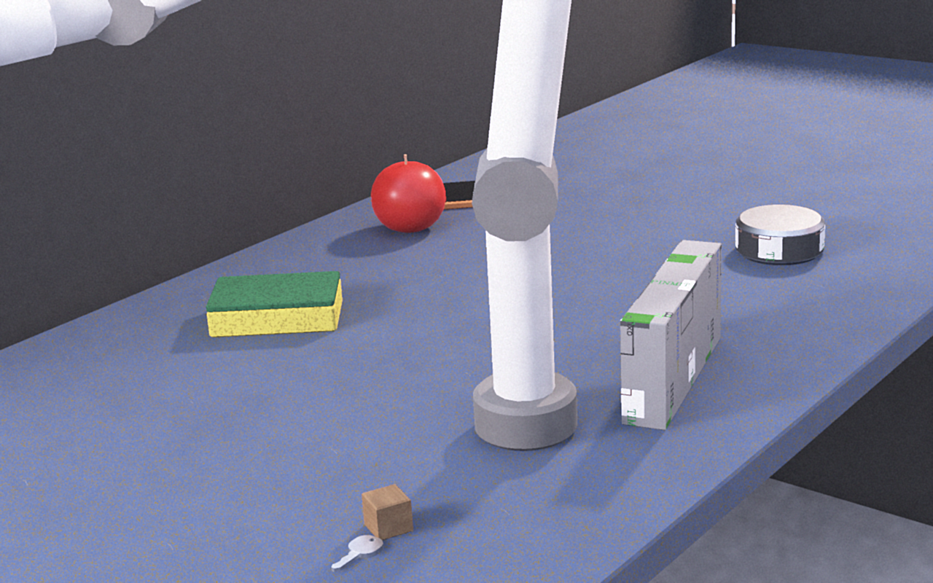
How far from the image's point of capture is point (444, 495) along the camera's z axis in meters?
1.041

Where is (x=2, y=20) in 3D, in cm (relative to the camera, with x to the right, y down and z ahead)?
(-34.5, -20.2, 109.9)

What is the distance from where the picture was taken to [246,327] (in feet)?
4.327

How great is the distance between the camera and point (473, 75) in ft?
5.995

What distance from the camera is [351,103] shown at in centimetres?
166.4

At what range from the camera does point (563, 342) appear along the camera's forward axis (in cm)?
127.5

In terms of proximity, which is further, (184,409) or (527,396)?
(184,409)

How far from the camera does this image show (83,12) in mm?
1135

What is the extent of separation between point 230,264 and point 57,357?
0.246 metres

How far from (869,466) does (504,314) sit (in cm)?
149.1

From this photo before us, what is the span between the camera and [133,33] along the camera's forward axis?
1.153 meters

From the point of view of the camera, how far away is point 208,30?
147.8cm

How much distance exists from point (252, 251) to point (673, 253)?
1.647 ft

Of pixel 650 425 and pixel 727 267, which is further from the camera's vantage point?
pixel 727 267

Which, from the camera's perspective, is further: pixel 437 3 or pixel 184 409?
pixel 437 3

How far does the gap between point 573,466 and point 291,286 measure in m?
0.387

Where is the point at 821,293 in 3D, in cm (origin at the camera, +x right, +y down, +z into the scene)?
(32.2, 0.2, 134.5)
